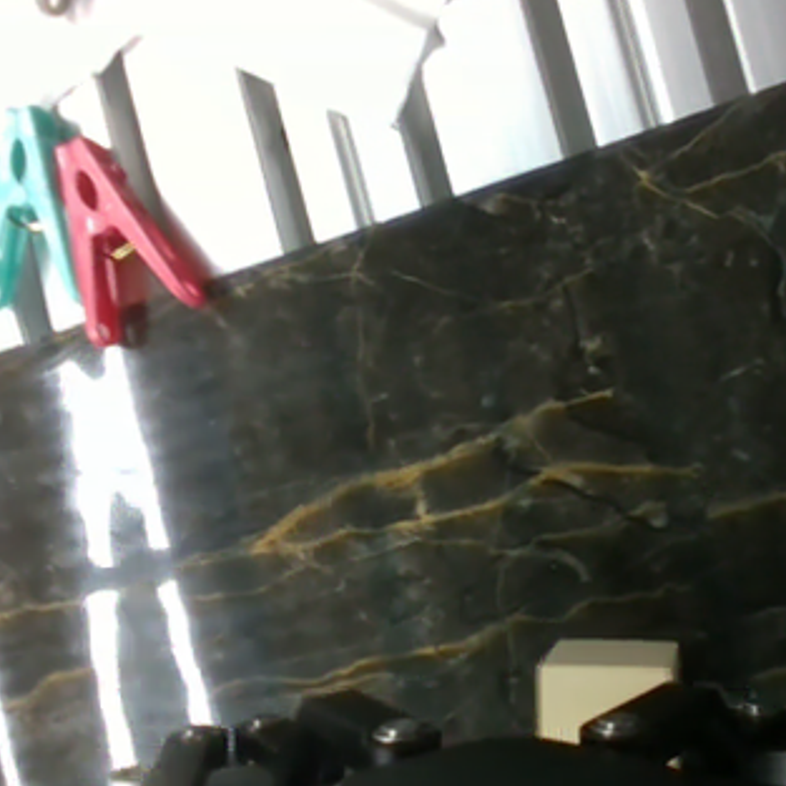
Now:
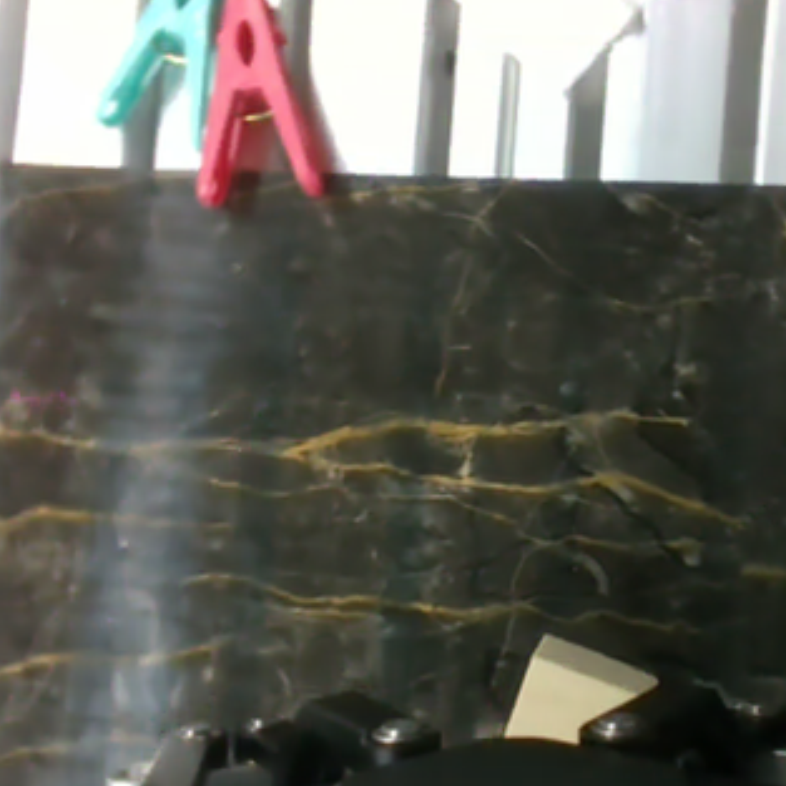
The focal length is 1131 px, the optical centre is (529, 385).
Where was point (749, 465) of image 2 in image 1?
[682, 413]
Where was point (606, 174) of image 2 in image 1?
[458, 189]
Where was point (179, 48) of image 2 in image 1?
[34, 217]
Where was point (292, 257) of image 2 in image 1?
[199, 367]
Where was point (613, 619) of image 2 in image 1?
[604, 602]
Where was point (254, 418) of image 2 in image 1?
[215, 527]
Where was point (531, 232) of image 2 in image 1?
[406, 267]
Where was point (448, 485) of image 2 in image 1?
[410, 529]
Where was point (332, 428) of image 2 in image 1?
[287, 511]
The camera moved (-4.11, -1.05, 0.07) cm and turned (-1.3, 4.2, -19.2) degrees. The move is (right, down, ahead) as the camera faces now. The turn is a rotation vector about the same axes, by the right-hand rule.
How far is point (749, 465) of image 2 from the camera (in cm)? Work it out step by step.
Same point in image 1: (682, 413)
Lens distortion: small
With the camera's turn undone = (682, 413) rotated by (1.3, -4.2, 19.2) degrees = (586, 422)
Parallax in x = 586 - 749 = -163 px
Pixels from centre = 586 - 529 = 57 px
Depth = (focal length · move right - pixels from centre · move ahead) / parallax = (1131 · (-4.11) - 57 · 0.07) / (-163) = (-4648.41 - 3.99) / (-163) = -4652.4 / (-163) = 28.5 cm
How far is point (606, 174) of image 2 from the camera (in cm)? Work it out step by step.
Same point in image 1: (458, 189)
Lens distortion: small
With the camera's turn undone = (458, 189) rotated by (1.3, -4.2, 19.2) degrees = (449, 135)
Parallax in x = 449 - 606 = -157 px
Pixels from centre = 449 - 529 = -80 px
Depth = (focal length · move right - pixels from centre · move ahead) / parallax = (1131 · (-4.11) - (-80) · 0.07) / (-157) = (-4648.41 - (-5.6)) / (-157) = -4642.81 / (-157) = 29.6 cm
